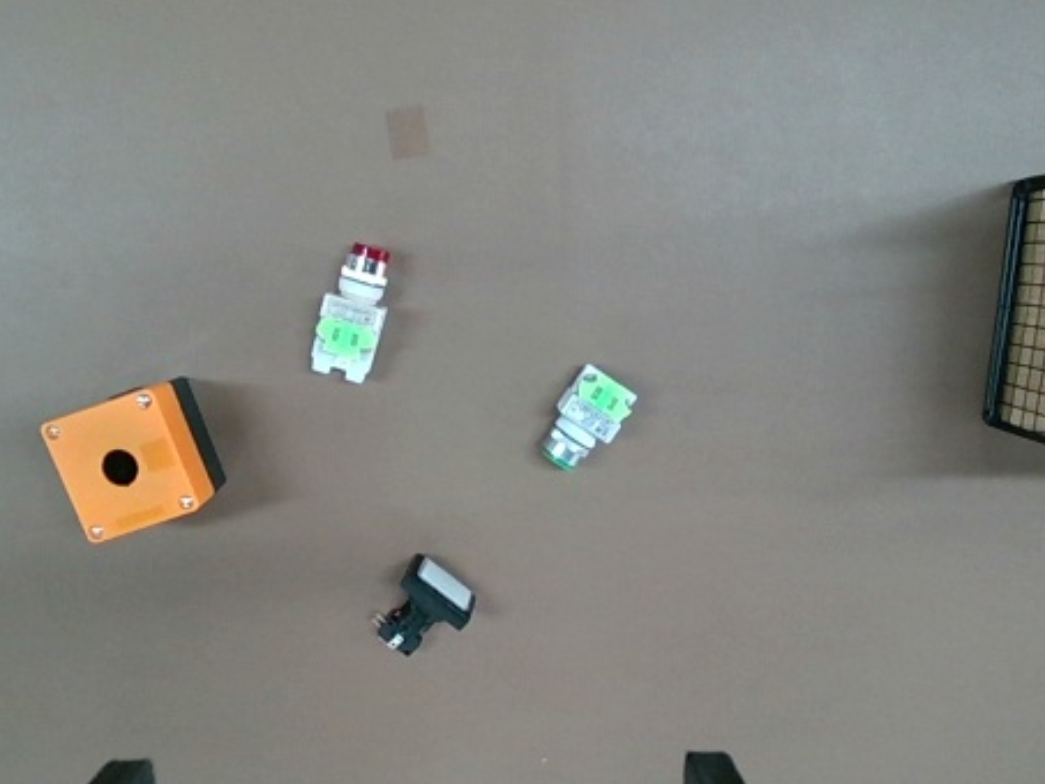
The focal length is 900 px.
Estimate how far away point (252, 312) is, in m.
0.567
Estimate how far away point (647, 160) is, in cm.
55.0
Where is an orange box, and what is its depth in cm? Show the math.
Location: (134, 457)
Edge pixels: (65, 486), (206, 435)
Span in pixels = √((206 − 65)² + (486 − 435)²) = 150 px
Physical span ≈ 8.6 cm
Distance = focal length × physical span ÷ span in pixels = 900 × 8.6 ÷ 150 = 51.6 cm
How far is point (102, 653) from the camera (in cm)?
61.2
